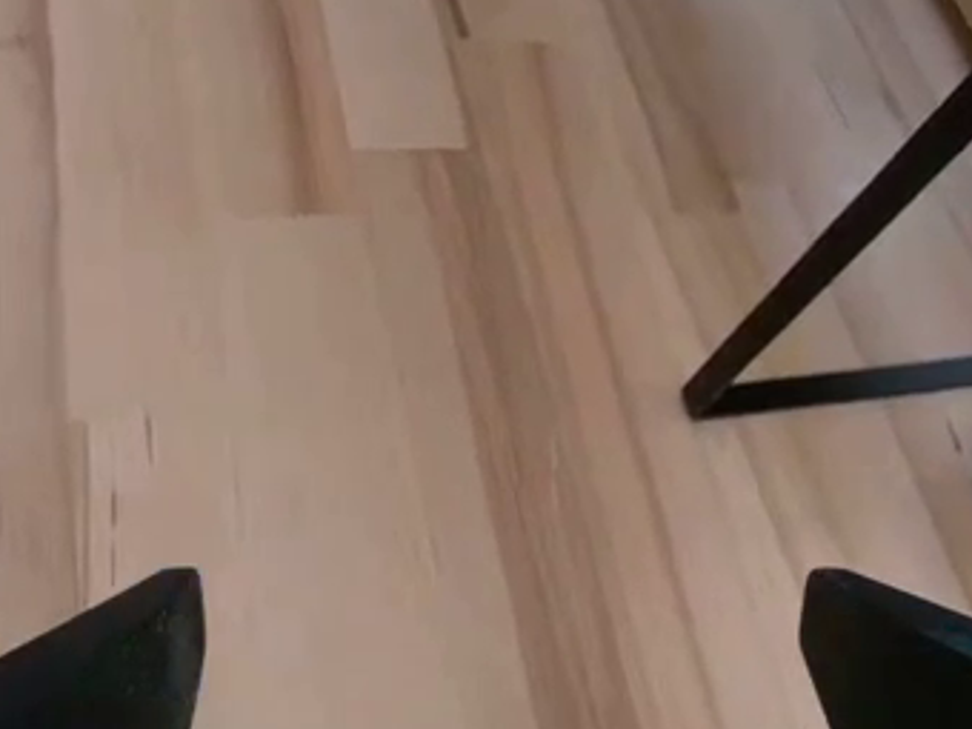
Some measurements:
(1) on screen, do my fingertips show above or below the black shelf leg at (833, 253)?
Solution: below
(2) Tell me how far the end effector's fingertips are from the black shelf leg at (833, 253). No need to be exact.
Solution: about 152 mm
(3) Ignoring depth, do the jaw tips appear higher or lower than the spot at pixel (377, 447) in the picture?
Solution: lower
